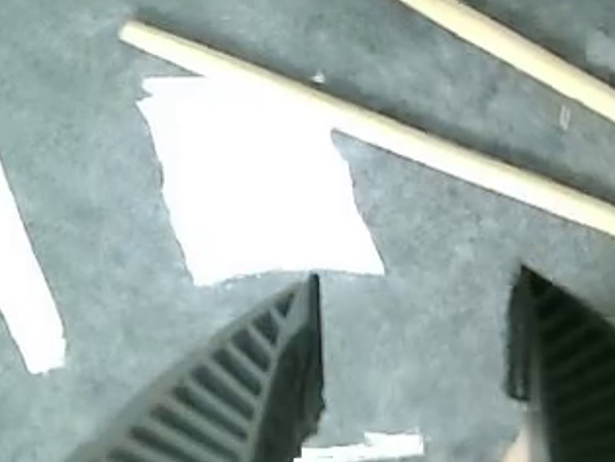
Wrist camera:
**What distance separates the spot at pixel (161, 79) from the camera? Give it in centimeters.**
~17.7 cm

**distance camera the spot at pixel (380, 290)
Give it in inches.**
~7.7 in

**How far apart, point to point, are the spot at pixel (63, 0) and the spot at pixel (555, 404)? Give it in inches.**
~4.8 in

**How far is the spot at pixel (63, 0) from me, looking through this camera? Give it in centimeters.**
~17.2 cm

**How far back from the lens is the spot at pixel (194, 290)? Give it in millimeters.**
~200 mm

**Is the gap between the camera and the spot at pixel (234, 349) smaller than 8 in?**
yes

